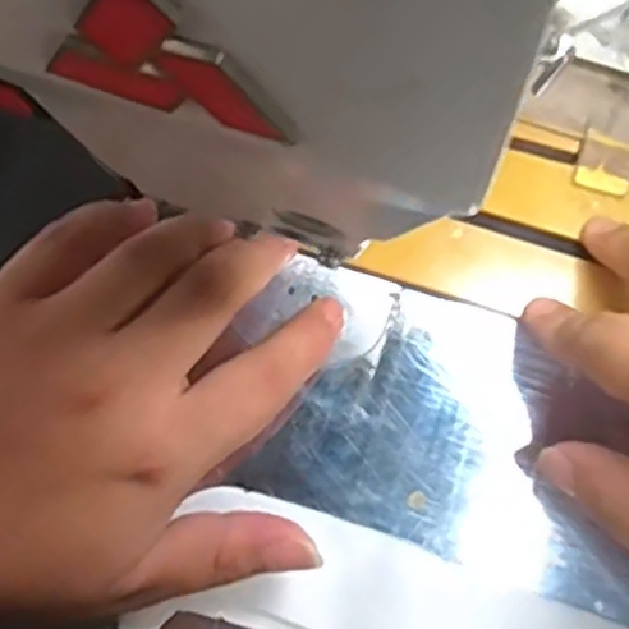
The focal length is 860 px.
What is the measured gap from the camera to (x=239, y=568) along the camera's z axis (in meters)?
0.274

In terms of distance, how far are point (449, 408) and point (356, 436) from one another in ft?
0.115

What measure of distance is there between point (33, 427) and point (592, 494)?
0.551ft

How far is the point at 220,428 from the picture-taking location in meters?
0.266

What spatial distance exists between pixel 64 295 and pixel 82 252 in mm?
15

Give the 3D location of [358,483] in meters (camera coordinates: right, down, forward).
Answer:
(0.016, 0.060, 0.308)

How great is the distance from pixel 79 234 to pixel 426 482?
146 millimetres

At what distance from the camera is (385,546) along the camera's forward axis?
297mm

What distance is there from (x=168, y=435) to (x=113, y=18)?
0.556 ft

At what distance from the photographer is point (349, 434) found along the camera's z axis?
1.016 ft

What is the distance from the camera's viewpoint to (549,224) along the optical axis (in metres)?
0.314

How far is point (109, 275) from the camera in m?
0.266

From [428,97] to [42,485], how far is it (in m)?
0.186

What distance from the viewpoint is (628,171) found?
314 mm

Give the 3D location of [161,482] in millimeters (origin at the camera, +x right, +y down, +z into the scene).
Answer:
(-45, 50, 258)

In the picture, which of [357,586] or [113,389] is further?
[357,586]

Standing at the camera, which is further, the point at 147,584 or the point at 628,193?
the point at 628,193

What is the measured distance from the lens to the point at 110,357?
10.20 inches

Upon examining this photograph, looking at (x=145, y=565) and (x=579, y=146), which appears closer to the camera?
(x=145, y=565)

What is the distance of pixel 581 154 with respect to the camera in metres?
0.317

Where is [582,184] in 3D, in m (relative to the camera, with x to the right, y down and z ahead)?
(0.098, -0.048, 0.315)
